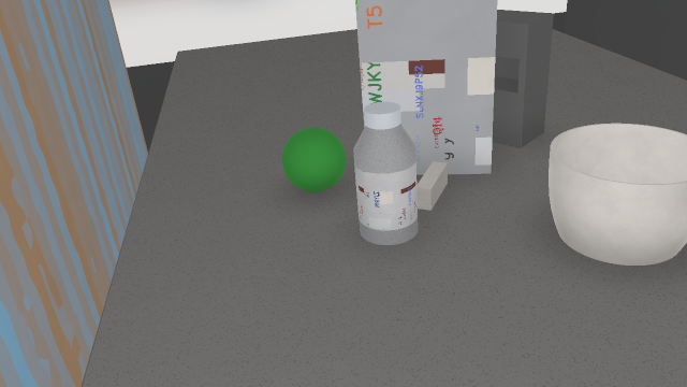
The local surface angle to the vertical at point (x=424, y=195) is 0°.
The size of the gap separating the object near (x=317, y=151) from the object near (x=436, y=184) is 3.1 inches.
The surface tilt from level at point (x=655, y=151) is 87°.
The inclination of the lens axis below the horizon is 27°.
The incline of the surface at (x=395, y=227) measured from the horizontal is 89°.
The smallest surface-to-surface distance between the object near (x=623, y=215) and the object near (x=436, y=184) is 4.1 inches.
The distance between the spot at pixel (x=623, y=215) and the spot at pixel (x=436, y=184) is 7.1 inches.
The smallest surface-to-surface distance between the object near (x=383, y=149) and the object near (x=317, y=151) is 2.2 inches.
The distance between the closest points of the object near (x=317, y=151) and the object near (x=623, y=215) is 7.8 inches.
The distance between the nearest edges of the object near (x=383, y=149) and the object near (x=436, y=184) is 0.7 inches.
